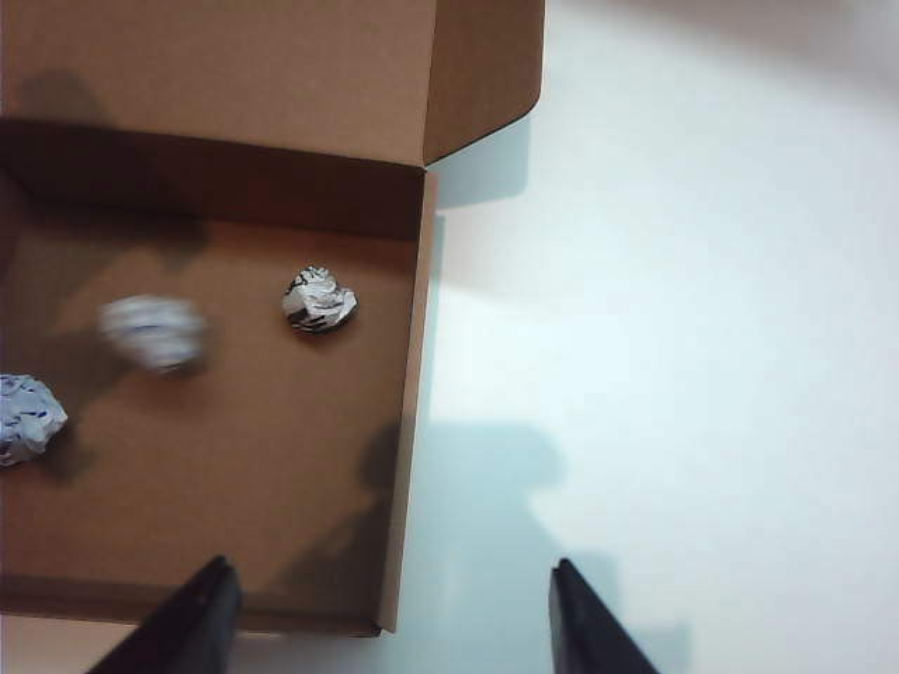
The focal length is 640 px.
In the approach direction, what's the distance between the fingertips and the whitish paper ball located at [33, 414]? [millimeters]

140 millimeters

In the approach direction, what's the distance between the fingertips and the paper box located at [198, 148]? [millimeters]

216 millimeters

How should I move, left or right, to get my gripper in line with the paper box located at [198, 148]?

left

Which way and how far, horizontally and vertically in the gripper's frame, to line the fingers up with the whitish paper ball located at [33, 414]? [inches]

left by 6.6 inches, down by 3.3 inches

